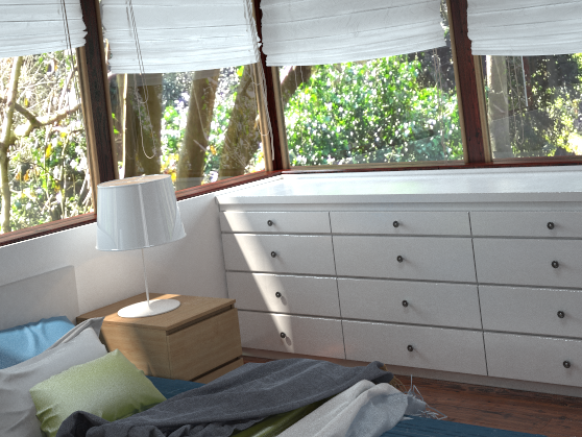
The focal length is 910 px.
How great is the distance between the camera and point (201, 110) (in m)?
5.15

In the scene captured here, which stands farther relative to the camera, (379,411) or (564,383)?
(564,383)

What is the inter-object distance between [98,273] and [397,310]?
56.2 inches

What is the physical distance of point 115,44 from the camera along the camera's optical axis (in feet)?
15.1

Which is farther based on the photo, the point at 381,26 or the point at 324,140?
the point at 324,140

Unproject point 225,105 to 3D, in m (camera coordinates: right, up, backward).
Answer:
(-0.38, 0.66, -5.30)

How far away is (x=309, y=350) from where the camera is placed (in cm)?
483

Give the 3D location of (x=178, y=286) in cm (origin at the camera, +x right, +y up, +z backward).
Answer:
(-58, -34, -485)

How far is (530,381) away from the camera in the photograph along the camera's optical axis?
13.5 ft

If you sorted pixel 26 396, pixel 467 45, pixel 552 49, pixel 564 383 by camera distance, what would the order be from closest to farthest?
pixel 26 396, pixel 564 383, pixel 552 49, pixel 467 45

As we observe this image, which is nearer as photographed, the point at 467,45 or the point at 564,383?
the point at 564,383

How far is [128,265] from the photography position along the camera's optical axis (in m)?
4.58

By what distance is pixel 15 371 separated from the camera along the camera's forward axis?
3.44 meters

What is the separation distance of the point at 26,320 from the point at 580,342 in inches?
92.8

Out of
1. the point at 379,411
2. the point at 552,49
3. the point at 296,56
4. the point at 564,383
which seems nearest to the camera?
the point at 379,411

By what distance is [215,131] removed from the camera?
5240mm

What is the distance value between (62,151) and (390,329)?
1789 mm

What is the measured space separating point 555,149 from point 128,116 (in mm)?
2185

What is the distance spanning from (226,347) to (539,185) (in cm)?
157

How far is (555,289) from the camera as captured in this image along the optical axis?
12.8ft

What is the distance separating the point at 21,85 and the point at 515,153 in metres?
2.46

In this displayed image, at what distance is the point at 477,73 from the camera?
4.68 m

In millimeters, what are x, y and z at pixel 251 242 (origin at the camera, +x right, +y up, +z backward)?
(-206, -119, -4939)
